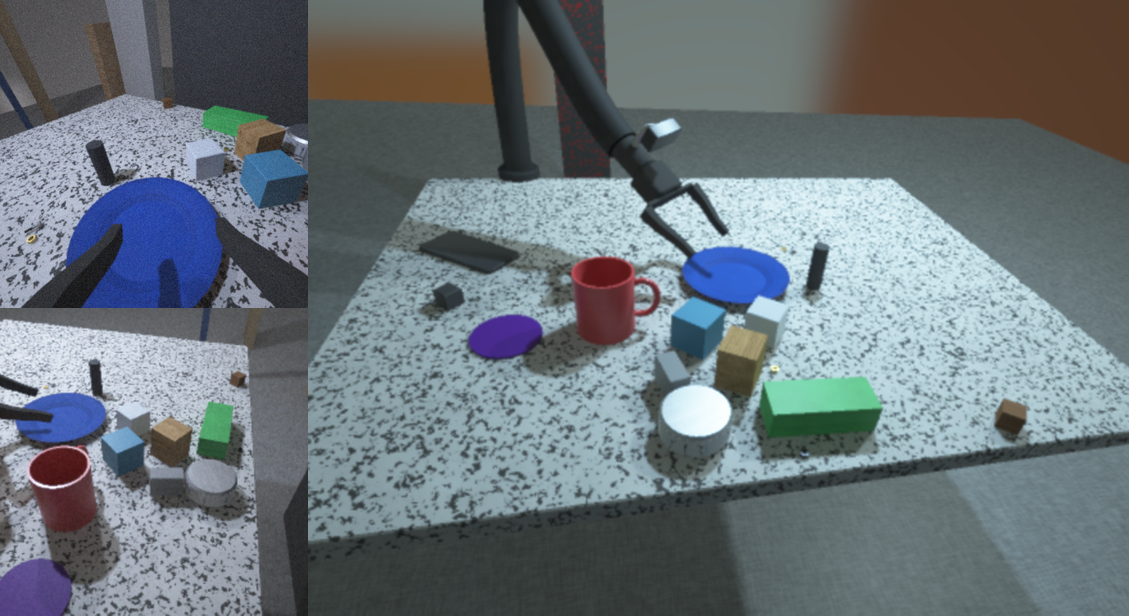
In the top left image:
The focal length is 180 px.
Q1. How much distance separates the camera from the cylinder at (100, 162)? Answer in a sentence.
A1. I'd say 28.8 cm.

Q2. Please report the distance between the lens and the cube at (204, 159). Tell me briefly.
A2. Depth: 27.1 cm.

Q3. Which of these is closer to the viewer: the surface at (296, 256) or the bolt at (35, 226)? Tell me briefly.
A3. The surface at (296, 256), I think.

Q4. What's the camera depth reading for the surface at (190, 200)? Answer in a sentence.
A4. The depth is 24.8 cm.

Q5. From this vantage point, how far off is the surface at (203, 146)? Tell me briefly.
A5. Roughly 29.1 cm from the viewpoint.

